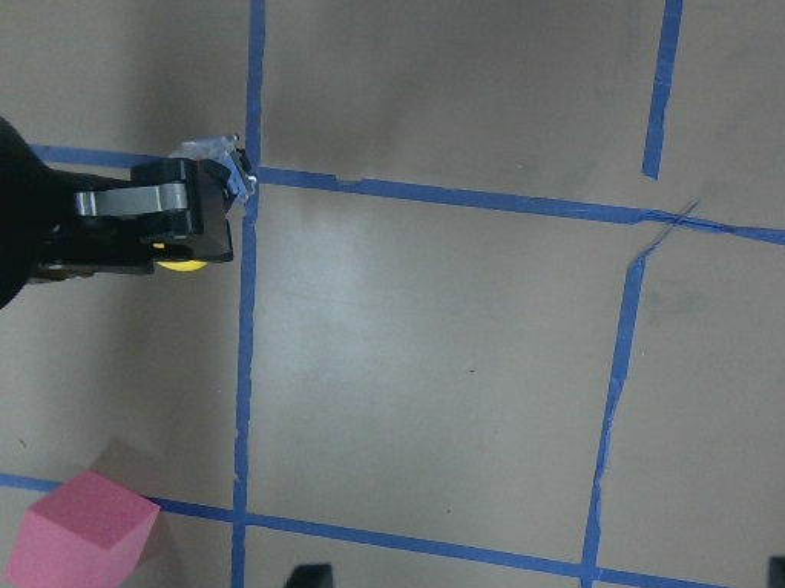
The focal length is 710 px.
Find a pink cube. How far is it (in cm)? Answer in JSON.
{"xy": [83, 533], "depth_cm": 44.8}
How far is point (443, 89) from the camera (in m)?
0.42
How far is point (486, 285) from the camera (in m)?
0.45
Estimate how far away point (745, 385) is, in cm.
44.0
